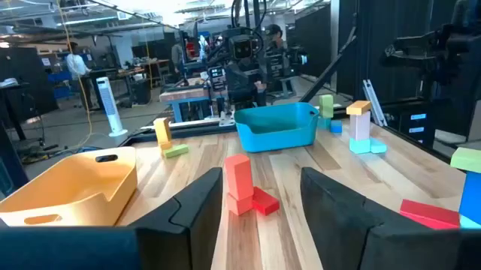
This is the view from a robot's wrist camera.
Determine the axial distance between the fingertips and the orange block at (237, 162). Measure in cm. A rough figure will do. Spell it out.

Twenty-two centimetres.

To center the red block at (440, 218) on the gripper's axis, what sideways and vertical motion is required in cm? A rough figure will do. Spell it out.

Right: twenty-four centimetres; down: fourteen centimetres.

State the lateral offset of the green block at (467, 157) with respect to the gripper tips. Measure in cm. A rough figure will do. Spell it out.

Right: twenty-three centimetres.

With 6 centimetres more along my pointing direction, would I still be short of the green block at (467, 157)? Return a boolean.

True

Is the gripper more to the left than the orange block at (237, 162) is? Return a boolean.

False

What is the projected distance from the fingertips to the red block at (440, 218) along the approach direction in cm? A rough figure will do. Spell it out.

Fifteen centimetres.

